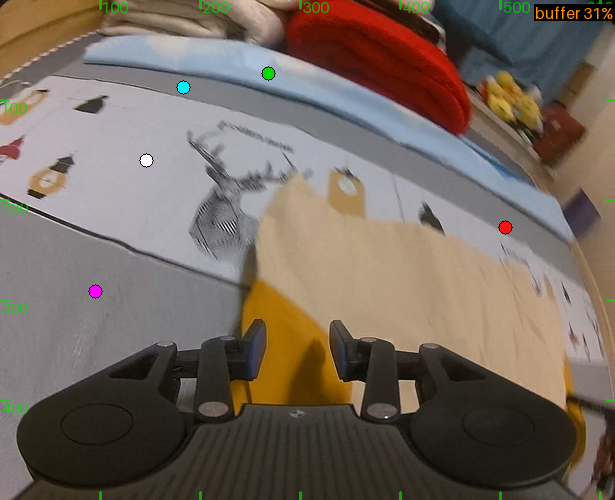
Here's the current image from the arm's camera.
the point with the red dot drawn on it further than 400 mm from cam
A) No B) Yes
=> B)
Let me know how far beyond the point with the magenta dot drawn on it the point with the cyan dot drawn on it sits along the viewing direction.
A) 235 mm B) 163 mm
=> A)
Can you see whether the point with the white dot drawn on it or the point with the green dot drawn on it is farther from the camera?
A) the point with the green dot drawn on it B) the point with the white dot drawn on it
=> A)
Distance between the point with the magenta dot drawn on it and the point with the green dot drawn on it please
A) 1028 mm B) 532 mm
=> B)
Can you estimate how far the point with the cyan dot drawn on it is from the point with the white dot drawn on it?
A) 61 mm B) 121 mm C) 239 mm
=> C)
